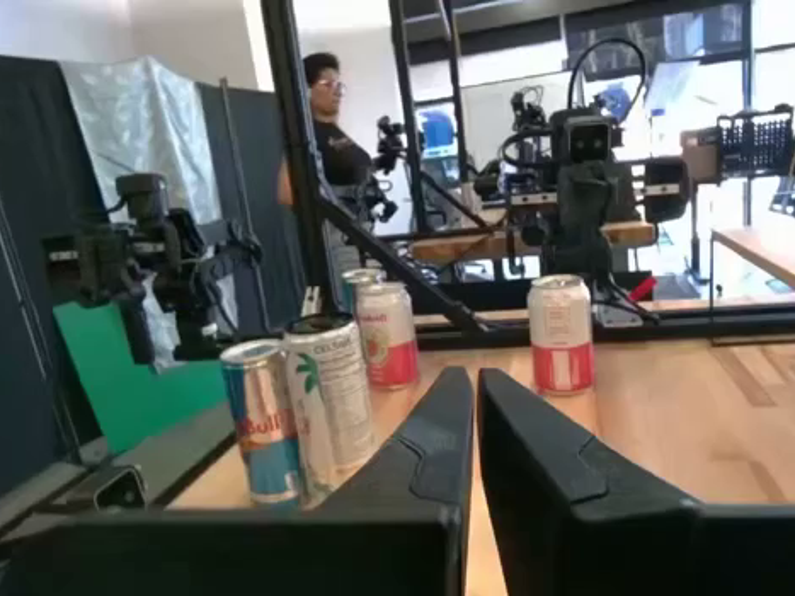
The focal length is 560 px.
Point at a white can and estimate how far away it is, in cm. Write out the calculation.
Position in the image: (387, 322)
Opposite edges: (380, 283), (395, 387)
Size in pixels = sqrt((395 - 380)^2 + (387 - 283)^2) = 105 px
True size: about 12.7 cm
Distance = focal length * true size / size in pixels = 560 * 12.7 / 105 = 67.7 cm
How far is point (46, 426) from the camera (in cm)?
212.7
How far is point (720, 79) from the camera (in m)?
3.320
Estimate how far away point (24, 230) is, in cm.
206.5
